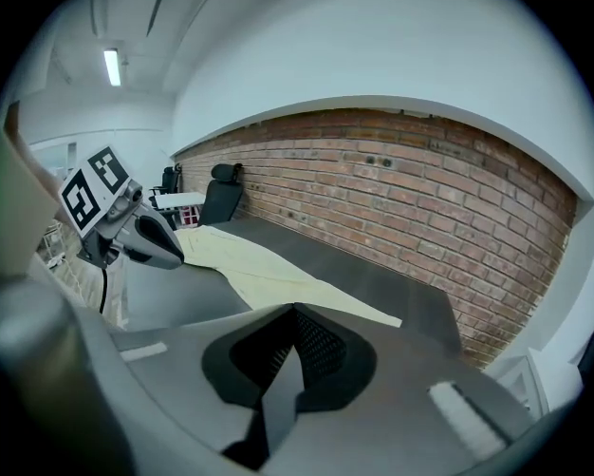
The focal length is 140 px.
(1) Under 79 centimetres from the camera, the point at [255, 256]? (Y/N)
Solution: Y.
(2) At what distance from the camera does the point at [225, 212] appear in cm?
Solution: 99.8 centimetres.
(3) How far is the point at [342, 303] from me, looking through this camera in cm?
Solution: 37.9 centimetres.
